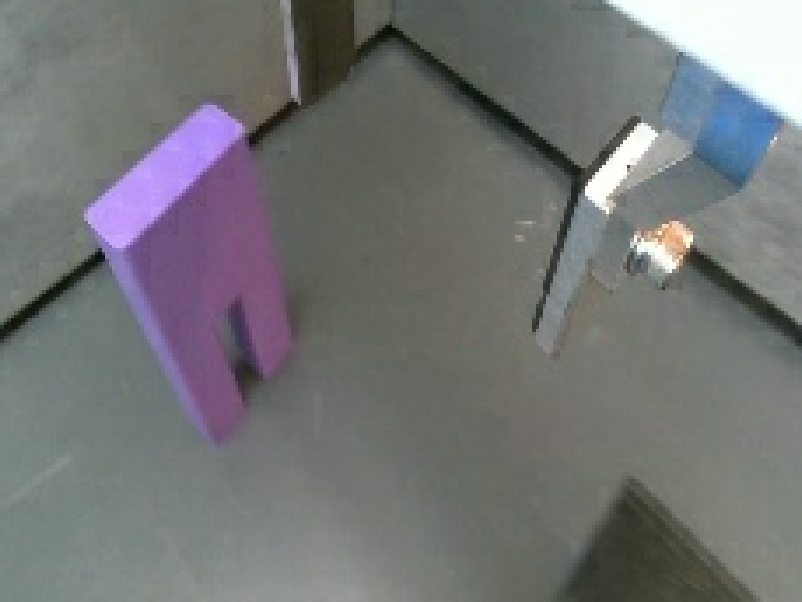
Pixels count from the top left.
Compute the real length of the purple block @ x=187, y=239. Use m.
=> The overall length of the purple block @ x=187, y=239 works out to 0.100 metres.
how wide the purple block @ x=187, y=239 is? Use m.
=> The estimated width of the purple block @ x=187, y=239 is 0.055 metres.
